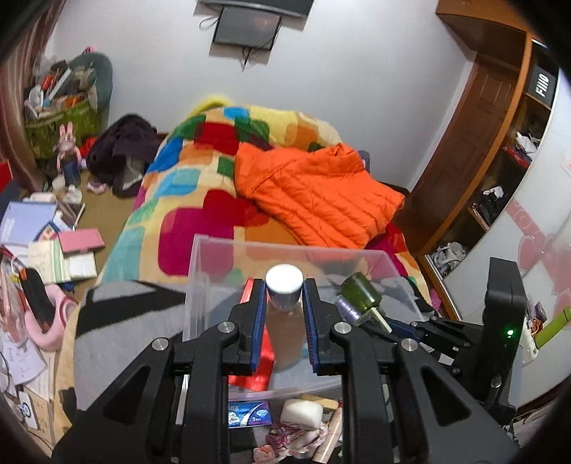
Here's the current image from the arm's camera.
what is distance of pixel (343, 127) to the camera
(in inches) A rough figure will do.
The depth is 67 inches.

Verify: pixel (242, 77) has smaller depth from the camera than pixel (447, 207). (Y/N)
Y

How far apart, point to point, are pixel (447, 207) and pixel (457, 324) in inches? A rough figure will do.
roughly 84 inches

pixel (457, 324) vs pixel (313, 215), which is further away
Farther: pixel (313, 215)

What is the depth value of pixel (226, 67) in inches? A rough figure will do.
Looks like 46 inches.

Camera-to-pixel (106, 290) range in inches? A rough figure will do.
The depth is 8 inches.

